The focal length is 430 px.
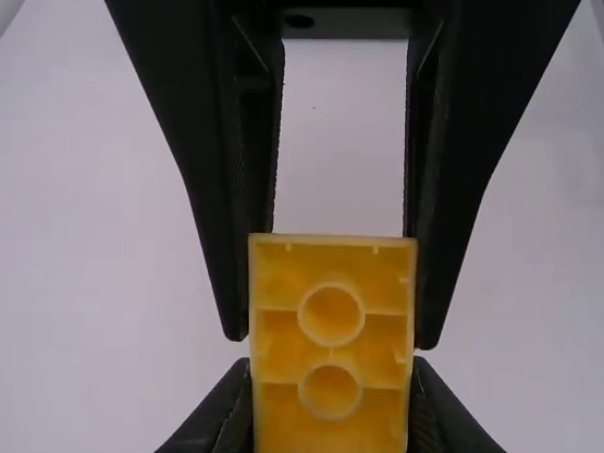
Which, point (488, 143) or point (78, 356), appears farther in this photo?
point (78, 356)

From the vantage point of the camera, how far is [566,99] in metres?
0.39

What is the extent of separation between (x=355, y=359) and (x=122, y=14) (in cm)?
7.1

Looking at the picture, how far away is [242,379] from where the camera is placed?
8.1 centimetres

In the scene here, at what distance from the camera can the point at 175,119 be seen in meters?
0.07

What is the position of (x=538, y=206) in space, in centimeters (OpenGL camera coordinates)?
(19.4, 1.7, -33.9)

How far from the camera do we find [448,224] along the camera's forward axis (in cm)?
7.0

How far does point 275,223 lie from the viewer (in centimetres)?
35.6

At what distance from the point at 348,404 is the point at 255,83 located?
0.08 m

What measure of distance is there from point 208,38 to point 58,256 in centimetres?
35.8

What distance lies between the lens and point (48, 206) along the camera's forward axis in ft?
1.27

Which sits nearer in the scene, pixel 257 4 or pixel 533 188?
pixel 257 4

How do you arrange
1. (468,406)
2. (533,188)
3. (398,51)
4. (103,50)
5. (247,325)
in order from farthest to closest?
(103,50) → (398,51) → (533,188) → (468,406) → (247,325)

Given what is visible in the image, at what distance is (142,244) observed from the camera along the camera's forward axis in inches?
14.14

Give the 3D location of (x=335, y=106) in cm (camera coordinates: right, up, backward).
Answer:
(3.3, 11.6, -41.1)

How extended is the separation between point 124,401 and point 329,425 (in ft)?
0.86

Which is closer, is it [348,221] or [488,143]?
[488,143]

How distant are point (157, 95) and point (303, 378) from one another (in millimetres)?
58

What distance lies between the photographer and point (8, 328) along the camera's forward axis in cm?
33.5

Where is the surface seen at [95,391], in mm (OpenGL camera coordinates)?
(-146, -117, -305)

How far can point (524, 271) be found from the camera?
1.032 feet

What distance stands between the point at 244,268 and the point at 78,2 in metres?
0.59

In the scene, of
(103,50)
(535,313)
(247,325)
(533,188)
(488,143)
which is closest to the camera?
(488,143)
